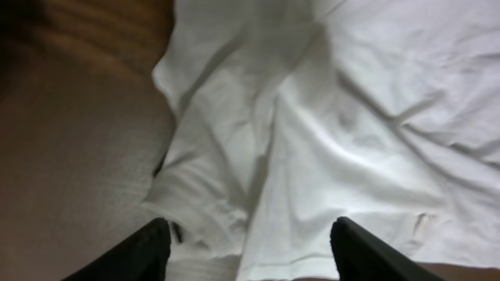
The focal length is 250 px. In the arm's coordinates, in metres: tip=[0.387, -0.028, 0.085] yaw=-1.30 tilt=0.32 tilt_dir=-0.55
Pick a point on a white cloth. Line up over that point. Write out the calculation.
White cloth: pixel (326, 92)
Where the gripper would land: (220, 157)
Gap right in the picture ≈ 0.080 m
Gap up in the picture ≈ 0.046 m
Picture right, in the arm's axes = (cos(yaw), sin(yaw)) = (cos(-1.30), sin(-1.30)) = (0.267, -0.964)
Picture up, in the arm's axes = (-sin(yaw), cos(yaw)) = (0.964, 0.267)
Move = gap right × picture right + gap up × picture up = 0.080 × (0.267, -0.964) + 0.046 × (0.964, 0.267) = (0.066, -0.065) m
Target = tip + move = (0.387, -0.028) + (0.066, -0.065) = (0.453, -0.093) m
Length of the move = √(0.066² + (-0.065)²) = 0.093 m
Lined up before the move (within 0.02 m)? 0.093 ≥ 0.02, so no
